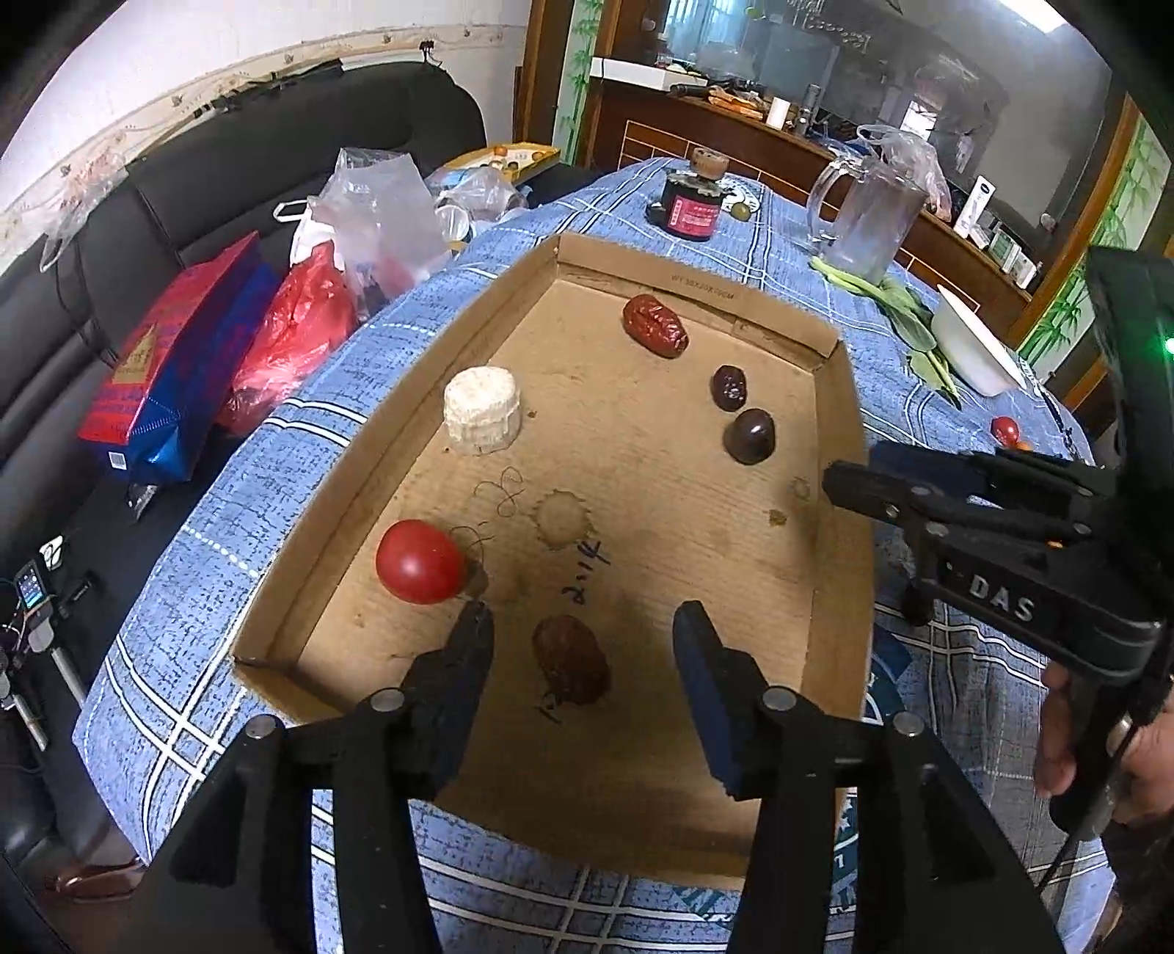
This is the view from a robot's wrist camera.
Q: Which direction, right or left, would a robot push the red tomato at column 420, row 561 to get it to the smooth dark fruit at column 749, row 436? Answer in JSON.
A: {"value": "right"}
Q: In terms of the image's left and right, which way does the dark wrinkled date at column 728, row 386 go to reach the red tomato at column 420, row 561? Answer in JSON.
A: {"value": "left"}
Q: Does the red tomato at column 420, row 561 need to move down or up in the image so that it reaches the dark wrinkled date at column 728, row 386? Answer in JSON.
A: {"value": "up"}
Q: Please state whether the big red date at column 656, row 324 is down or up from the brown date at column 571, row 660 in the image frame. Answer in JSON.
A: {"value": "up"}
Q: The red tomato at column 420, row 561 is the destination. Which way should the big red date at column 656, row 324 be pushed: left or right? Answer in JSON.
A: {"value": "left"}
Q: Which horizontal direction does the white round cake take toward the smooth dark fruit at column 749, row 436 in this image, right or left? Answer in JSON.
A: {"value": "right"}
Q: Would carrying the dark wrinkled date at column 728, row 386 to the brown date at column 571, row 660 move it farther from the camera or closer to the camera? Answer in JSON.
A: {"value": "closer"}
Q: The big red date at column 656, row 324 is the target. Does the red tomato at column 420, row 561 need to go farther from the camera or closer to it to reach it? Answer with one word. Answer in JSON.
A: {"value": "farther"}
